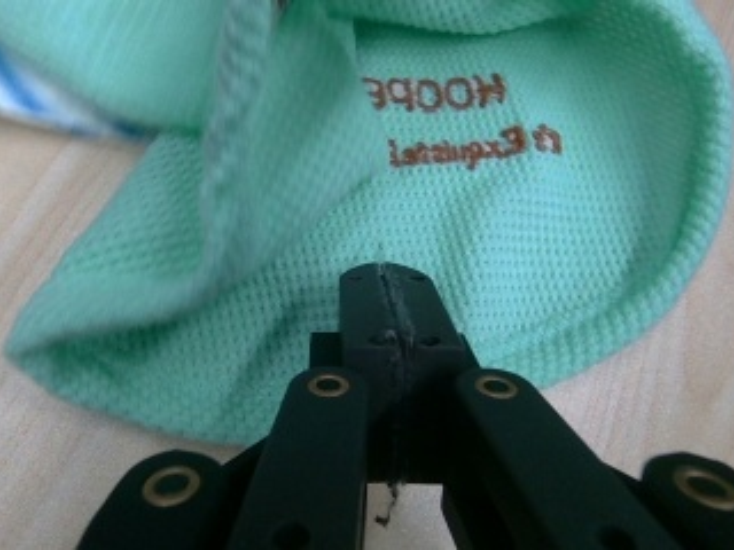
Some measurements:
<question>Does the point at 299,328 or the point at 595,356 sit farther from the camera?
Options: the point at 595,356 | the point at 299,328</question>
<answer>the point at 595,356</answer>
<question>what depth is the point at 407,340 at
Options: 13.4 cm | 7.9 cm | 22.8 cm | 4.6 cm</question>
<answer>7.9 cm</answer>
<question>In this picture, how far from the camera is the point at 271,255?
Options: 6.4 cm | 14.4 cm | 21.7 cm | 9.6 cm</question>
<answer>9.6 cm</answer>
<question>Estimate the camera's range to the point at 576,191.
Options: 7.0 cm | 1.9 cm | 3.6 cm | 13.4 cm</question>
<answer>13.4 cm</answer>
